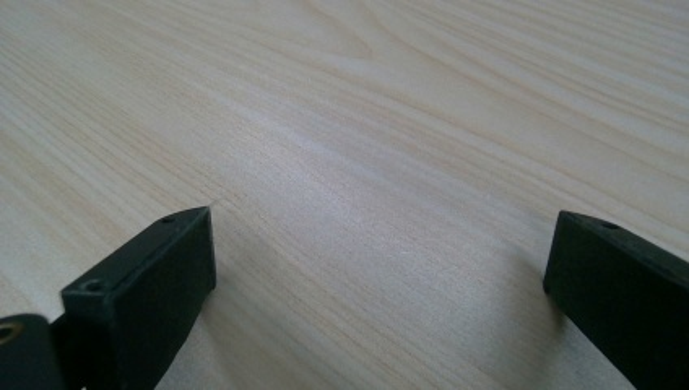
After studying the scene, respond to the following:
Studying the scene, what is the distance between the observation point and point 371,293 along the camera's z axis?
9.8 cm

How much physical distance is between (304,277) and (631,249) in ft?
0.243

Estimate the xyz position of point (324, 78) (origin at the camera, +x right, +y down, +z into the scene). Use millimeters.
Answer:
(-8, -44, 134)

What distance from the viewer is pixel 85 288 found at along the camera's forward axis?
0.048 metres

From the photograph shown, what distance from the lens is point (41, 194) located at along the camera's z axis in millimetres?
112

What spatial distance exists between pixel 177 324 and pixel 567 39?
171 millimetres

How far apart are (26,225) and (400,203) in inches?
4.50

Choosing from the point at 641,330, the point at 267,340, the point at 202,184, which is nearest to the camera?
the point at 641,330

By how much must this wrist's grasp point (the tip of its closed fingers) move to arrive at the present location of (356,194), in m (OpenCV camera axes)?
(-0.005, -0.007, -0.001)

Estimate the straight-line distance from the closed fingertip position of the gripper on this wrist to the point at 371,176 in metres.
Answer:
0.013

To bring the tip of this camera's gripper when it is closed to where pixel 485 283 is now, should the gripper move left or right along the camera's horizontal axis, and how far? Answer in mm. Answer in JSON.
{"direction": "right", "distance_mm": 31}

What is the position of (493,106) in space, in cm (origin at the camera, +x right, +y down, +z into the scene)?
(5.4, -3.2, 12.8)

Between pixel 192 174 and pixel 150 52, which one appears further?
pixel 150 52

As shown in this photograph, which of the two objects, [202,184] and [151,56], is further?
[151,56]

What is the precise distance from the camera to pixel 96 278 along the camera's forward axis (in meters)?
0.051

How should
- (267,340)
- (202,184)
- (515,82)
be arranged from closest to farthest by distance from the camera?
(267,340), (202,184), (515,82)

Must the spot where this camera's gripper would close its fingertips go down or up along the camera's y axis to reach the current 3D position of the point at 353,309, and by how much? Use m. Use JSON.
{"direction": "down", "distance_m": 0.025}

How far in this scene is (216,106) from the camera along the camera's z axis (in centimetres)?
12.8

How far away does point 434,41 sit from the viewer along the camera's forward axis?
0.144 metres

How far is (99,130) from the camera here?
0.404ft

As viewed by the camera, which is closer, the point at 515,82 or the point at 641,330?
the point at 641,330

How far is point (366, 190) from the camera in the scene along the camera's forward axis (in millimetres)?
112

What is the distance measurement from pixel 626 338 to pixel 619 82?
112 mm

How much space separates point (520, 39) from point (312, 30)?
0.086 metres

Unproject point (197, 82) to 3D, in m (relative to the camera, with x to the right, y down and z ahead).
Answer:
(-0.056, -0.043, 0.134)

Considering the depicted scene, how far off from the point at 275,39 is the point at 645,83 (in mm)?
145

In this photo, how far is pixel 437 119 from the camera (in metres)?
0.125
